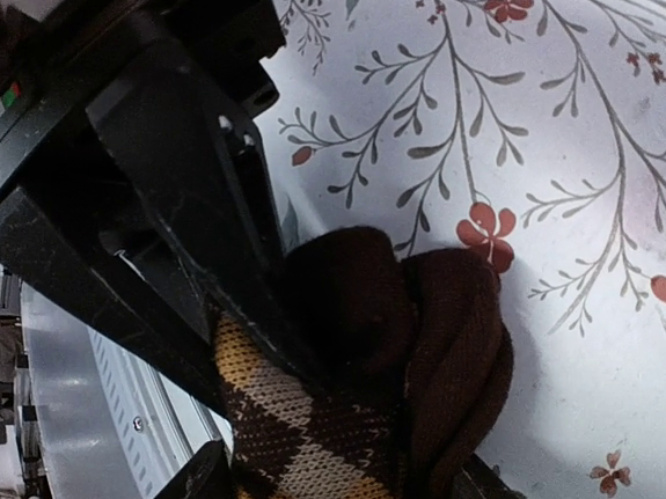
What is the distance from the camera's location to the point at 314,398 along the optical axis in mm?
76

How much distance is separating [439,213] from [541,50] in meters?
0.06

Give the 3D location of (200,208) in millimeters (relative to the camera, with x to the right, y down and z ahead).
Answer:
(-23, -7, 67)

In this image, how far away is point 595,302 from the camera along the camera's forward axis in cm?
7.7

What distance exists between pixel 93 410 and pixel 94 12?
315 millimetres

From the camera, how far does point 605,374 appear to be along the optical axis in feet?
0.24

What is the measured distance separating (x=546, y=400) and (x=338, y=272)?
60 mm

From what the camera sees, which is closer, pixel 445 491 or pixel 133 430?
pixel 445 491

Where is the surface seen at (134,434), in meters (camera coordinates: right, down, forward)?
(-0.126, 0.117, 0.210)

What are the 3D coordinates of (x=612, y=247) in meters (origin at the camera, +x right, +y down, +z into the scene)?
(0.065, -0.001, 0.076)

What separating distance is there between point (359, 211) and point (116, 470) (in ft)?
0.87

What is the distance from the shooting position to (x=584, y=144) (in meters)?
0.08

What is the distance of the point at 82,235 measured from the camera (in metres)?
0.07

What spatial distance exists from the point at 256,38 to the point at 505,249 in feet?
0.27

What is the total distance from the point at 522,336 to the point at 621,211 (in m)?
0.04

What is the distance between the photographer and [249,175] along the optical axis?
10.8 cm

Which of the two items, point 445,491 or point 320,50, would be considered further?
point 320,50

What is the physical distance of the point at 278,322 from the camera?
7.6cm

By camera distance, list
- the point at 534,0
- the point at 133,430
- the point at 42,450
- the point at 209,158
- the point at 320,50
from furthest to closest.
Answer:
the point at 42,450 > the point at 133,430 > the point at 320,50 > the point at 534,0 > the point at 209,158

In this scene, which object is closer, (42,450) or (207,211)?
(207,211)

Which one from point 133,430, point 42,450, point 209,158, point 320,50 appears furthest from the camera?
point 42,450

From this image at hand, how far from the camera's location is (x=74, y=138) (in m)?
0.07

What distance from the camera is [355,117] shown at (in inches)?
5.17
